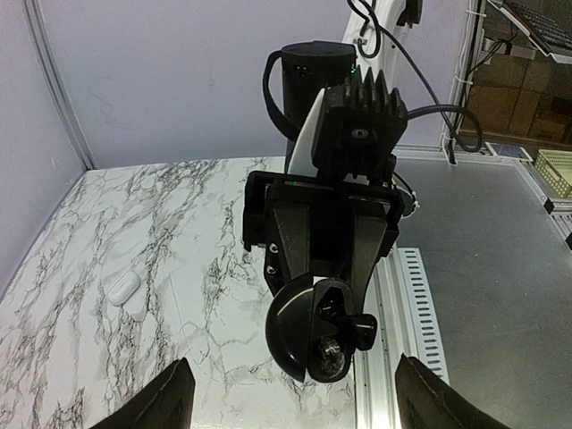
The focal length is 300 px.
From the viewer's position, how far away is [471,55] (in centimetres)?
50.7

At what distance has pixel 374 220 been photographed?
16.6 cm

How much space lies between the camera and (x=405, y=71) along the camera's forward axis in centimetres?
57.8

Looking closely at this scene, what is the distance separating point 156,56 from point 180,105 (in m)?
0.138

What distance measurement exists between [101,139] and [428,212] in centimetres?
86.1

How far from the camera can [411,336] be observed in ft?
1.223

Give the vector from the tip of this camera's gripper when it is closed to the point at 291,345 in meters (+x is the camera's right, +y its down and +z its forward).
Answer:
(-0.001, -0.005, 0.017)

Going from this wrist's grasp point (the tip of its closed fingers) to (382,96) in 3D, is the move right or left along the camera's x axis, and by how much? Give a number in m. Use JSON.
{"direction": "right", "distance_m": 0.035}

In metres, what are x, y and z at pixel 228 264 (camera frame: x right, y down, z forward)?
(-0.102, 0.072, 0.480)

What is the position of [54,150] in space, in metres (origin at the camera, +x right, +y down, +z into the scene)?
(-0.643, -0.190, 0.629)

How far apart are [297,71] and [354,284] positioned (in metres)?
0.148

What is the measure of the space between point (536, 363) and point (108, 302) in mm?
688

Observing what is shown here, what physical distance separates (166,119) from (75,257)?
400mm

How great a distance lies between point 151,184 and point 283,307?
0.640m

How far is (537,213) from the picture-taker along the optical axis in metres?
0.524

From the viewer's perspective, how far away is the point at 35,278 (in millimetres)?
466

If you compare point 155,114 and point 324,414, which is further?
point 155,114

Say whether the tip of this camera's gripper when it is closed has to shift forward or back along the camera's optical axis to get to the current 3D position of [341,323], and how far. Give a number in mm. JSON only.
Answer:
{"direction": "forward", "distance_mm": 31}

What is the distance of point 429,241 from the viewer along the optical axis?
1.620 feet

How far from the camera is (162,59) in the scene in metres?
0.581

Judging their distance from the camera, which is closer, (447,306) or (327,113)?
(327,113)

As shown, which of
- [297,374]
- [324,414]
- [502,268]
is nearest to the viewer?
[297,374]

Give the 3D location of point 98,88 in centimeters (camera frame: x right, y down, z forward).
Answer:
(-49.9, -34.1, 62.2)

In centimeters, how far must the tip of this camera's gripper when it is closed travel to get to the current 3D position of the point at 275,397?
28.8

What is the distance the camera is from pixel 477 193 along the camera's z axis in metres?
0.578

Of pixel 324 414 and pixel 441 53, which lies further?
pixel 441 53

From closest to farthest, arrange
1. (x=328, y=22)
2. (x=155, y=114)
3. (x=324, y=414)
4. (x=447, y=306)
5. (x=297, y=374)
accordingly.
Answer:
1. (x=297, y=374)
2. (x=324, y=414)
3. (x=447, y=306)
4. (x=328, y=22)
5. (x=155, y=114)
